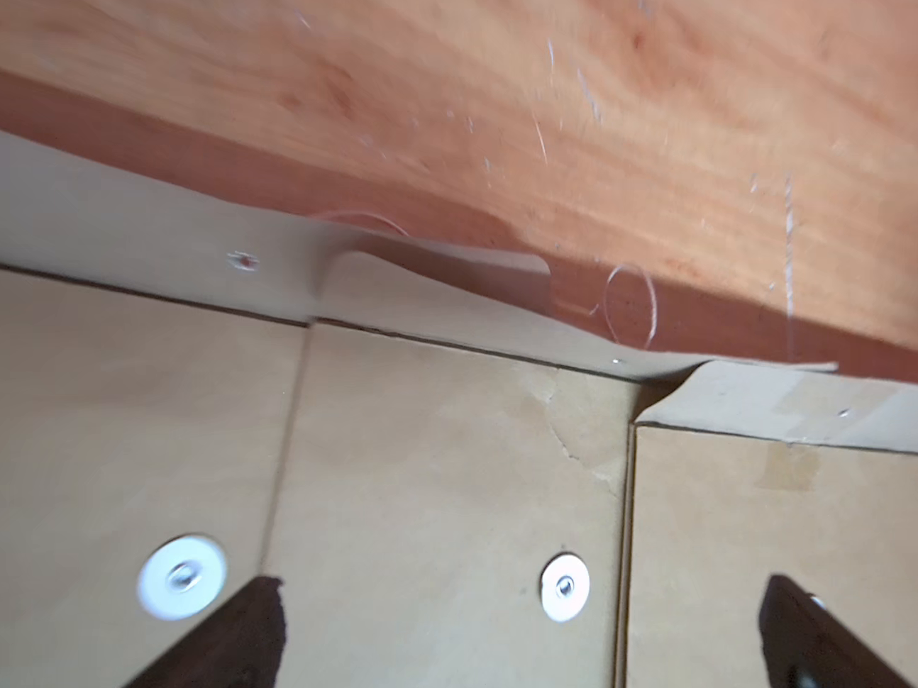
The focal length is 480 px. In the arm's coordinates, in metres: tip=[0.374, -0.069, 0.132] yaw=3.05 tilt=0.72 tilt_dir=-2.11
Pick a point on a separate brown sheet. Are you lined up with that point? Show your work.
Separate brown sheet: pixel (460, 457)
Where the gripper would land if lowered straight down: (425, 508)
Offset right in the image ≈ 0.013 m
Offset up in the image ≈ 0.018 m
Image right, in the arm's axes = (cos(yaw), sin(yaw)) = (cos(3.05), sin(3.05)) = (-0.996, 0.091)
Image up, in the arm's axes = (-sin(yaw), cos(yaw)) = (-0.091, -0.996)
Move = offset right × image right + offset up × image up = 0.013 × (-0.996, 0.091) + 0.018 × (-0.091, -0.996) = (-0.015, -0.017) m
New position = tip + move = (0.374, -0.069) + (-0.015, -0.017) = (0.359, -0.086) m
Length of the move = √((-0.015)² + (-0.017)²) = 0.023 m
Lined up (within 0.02 m)? 0.023 ≥ 0.02, so no
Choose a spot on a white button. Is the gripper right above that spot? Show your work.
White button: pixel (563, 575)
Where the gripper would land if lowered straight down: (425, 508)
Offset right in the image ≈ 0.062 m
Offset up in the image ≈ -0.031 m
Image right, in the arm's axes = (cos(yaw), sin(yaw)) = (cos(3.05), sin(3.05)) = (-0.996, 0.091)
Image up, in the arm's axes = (-sin(yaw), cos(yaw)) = (-0.091, -0.996)
Move = offset right × image right + offset up × image up = 0.062 × (-0.996, 0.091) + (-0.031) × (-0.091, -0.996) = (-0.059, 0.037) m
New position = tip + move = (0.374, -0.069) + (-0.059, 0.037) = (0.315, -0.032) m
Length of the move = √((-0.059)² + 0.037²) = 0.070 m
Lined up (within 0.02 m)? 0.070 ≥ 0.02, so no
